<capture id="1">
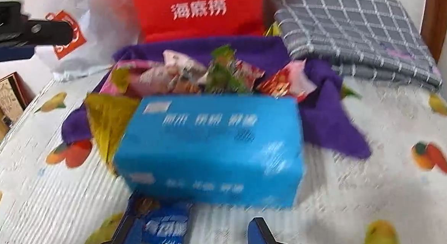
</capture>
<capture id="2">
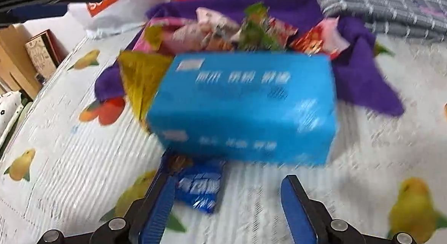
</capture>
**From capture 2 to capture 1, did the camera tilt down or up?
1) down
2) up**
2

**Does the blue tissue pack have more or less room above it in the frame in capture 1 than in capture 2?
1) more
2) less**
1

